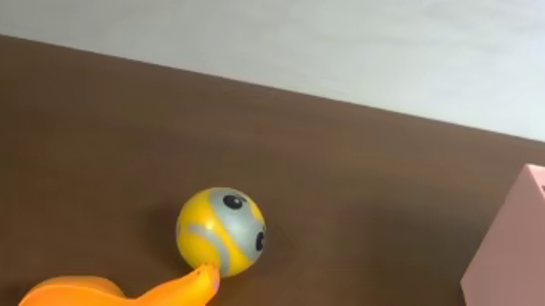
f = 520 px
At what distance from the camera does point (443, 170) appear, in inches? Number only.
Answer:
20.4
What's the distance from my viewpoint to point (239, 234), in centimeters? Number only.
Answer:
30.7
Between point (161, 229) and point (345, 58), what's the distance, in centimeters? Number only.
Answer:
32.4
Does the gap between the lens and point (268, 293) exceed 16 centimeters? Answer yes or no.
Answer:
Yes
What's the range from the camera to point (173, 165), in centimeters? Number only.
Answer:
44.0
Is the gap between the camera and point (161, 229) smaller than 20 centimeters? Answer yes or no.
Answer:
No
